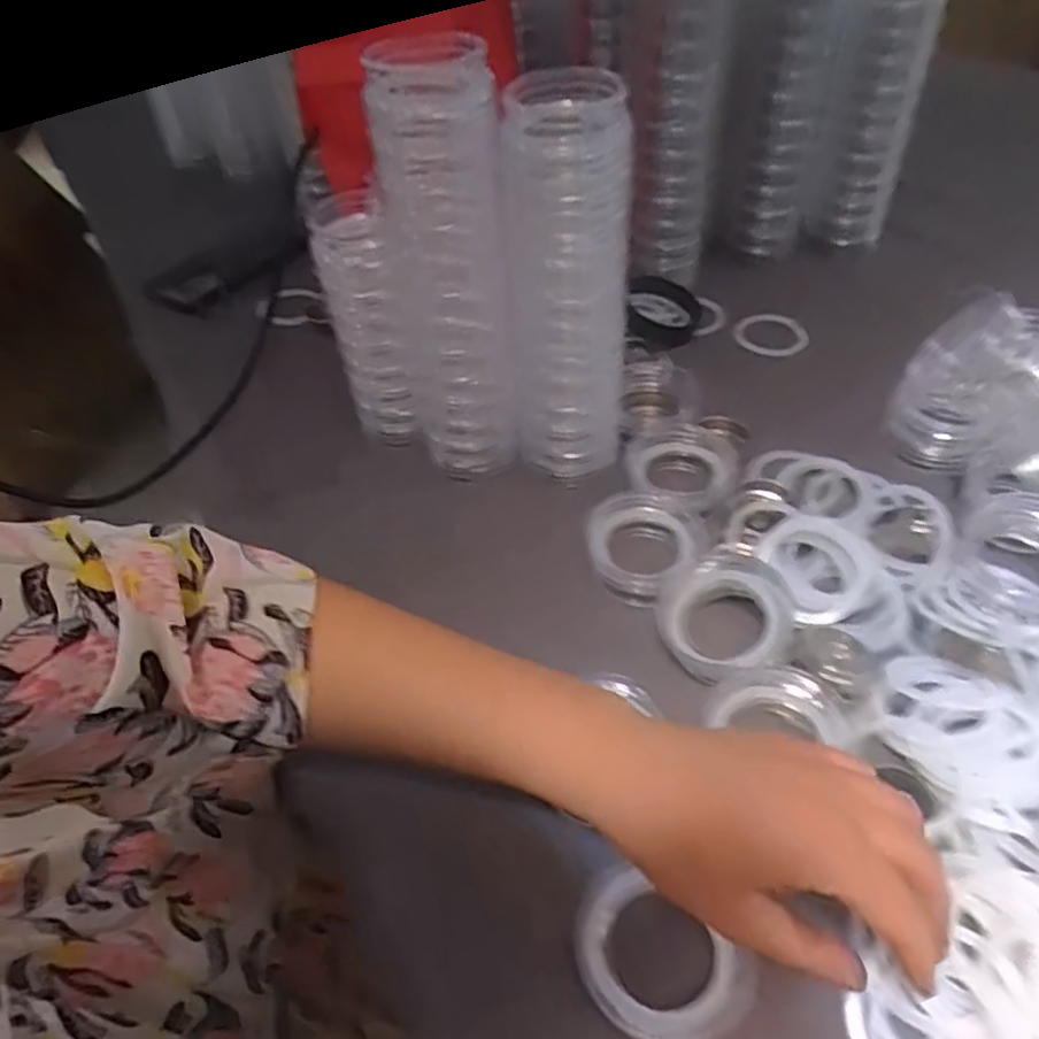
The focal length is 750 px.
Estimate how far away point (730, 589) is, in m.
0.388
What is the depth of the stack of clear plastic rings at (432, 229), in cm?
44.1
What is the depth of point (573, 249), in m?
0.420
